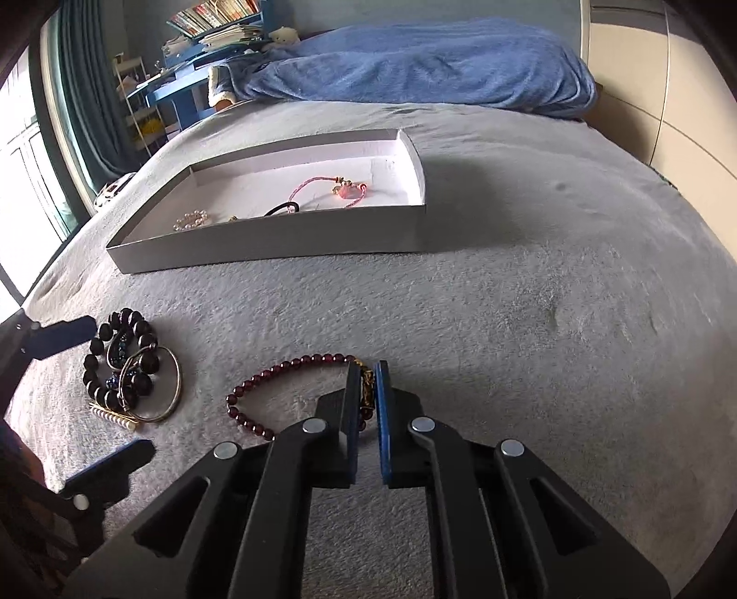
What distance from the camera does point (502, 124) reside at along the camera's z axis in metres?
0.468

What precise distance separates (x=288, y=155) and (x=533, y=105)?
0.798 m

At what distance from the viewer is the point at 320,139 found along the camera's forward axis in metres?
0.294

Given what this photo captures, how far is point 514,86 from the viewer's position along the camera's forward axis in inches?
22.59

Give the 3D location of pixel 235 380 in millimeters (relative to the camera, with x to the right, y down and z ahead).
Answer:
(-68, 41, 134)

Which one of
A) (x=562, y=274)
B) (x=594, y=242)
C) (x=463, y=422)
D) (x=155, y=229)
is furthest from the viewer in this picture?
(x=155, y=229)

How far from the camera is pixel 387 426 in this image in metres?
0.080

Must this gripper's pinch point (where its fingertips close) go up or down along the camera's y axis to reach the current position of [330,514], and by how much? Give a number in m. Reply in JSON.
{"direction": "down", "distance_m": 0.047}

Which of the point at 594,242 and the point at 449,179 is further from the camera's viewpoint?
the point at 449,179

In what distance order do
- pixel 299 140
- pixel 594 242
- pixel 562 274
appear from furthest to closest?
pixel 299 140 → pixel 594 242 → pixel 562 274

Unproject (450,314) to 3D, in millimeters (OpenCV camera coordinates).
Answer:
(48, 7, 153)

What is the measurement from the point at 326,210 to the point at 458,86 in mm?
839

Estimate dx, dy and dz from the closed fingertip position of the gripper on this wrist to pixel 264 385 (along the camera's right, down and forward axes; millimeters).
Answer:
(-51, 5, 2)

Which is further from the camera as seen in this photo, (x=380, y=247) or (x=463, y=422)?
(x=380, y=247)

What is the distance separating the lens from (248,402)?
0.412 feet

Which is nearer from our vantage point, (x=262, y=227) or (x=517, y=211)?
(x=262, y=227)

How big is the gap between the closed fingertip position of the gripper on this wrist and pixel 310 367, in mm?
30

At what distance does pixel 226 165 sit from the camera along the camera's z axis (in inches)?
12.25

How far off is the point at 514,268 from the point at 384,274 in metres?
0.090

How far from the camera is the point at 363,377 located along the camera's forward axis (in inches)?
4.79

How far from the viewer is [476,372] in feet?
0.420

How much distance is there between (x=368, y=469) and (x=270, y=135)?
0.565m

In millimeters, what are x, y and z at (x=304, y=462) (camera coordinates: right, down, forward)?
(-15, 41, 64)

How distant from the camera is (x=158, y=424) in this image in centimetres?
11.5

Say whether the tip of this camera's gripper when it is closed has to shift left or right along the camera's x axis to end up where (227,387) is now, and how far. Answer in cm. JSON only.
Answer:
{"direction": "left", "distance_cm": 7.3}

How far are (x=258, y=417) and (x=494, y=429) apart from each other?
0.357 feet

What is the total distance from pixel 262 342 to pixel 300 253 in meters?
0.071
